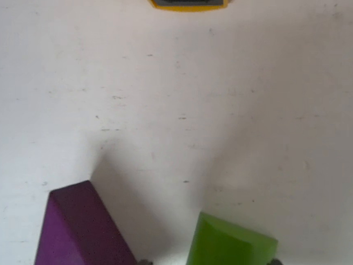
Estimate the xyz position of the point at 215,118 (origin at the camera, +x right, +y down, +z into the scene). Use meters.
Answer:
(0.018, -0.006, 0.126)

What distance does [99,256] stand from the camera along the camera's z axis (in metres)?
0.113

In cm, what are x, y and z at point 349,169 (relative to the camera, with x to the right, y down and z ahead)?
(7.6, 1.5, 11.3)

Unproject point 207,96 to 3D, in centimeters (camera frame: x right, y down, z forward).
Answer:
(1.5, -1.5, 12.6)

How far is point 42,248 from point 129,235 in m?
0.036

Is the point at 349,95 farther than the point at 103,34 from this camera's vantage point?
No

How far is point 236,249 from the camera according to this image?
10.3 cm

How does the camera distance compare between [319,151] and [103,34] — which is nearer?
[319,151]

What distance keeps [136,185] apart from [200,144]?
3.5 cm

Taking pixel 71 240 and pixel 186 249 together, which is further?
pixel 186 249

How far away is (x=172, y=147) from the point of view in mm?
129

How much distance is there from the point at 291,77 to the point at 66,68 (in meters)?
0.107

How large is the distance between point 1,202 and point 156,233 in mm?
77

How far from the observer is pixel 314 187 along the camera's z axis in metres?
0.116

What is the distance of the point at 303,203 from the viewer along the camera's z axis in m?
0.117

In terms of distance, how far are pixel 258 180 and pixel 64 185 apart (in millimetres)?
91

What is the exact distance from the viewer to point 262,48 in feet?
0.399

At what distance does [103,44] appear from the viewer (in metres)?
0.137

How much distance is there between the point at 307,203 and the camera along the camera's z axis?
0.383 ft

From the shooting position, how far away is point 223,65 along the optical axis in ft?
0.411

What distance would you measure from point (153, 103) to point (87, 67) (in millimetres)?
36
